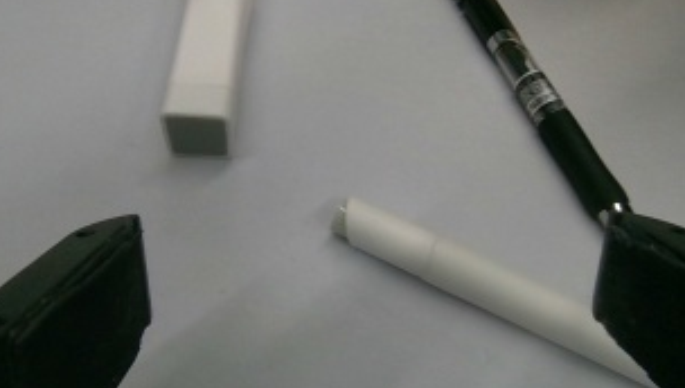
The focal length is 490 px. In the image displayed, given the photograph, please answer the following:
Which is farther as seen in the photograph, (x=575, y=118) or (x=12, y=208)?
(x=575, y=118)

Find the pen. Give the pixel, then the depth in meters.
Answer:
(537,89), 0.179 meters

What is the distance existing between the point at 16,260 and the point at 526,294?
136 mm

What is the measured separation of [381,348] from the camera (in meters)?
0.126

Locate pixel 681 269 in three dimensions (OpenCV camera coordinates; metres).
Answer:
(0.045, 0.010, 0.067)

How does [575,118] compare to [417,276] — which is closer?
[417,276]

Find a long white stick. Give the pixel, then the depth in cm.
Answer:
(474,276), 13.3 cm

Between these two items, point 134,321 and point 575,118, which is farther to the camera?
point 575,118

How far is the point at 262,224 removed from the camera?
0.141 m

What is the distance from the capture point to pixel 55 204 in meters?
0.134

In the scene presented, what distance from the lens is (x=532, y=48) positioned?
0.680ft

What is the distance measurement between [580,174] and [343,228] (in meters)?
0.082

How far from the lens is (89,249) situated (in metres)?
0.075

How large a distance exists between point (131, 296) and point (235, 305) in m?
0.048

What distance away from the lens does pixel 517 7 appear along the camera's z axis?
0.730 ft

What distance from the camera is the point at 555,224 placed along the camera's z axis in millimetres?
157

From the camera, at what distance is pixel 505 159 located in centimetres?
17.0

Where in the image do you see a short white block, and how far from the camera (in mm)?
[208,41], 151 mm

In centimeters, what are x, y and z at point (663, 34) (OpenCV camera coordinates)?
(14.4, -7.1, 22.7)

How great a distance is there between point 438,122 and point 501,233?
0.046 metres
